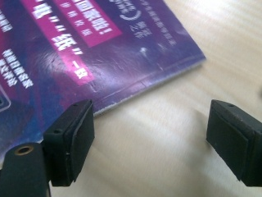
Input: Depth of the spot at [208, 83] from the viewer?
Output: 11.6 centimeters
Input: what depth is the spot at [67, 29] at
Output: 12.5 centimeters
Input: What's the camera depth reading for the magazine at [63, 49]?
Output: 12.0 centimeters
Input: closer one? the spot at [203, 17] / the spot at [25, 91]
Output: the spot at [25, 91]
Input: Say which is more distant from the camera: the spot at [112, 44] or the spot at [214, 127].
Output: the spot at [112, 44]
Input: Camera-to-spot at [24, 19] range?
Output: 12.8 centimeters
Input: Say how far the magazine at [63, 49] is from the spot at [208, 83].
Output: 9.9 centimeters
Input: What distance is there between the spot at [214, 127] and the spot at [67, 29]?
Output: 11.3 centimeters
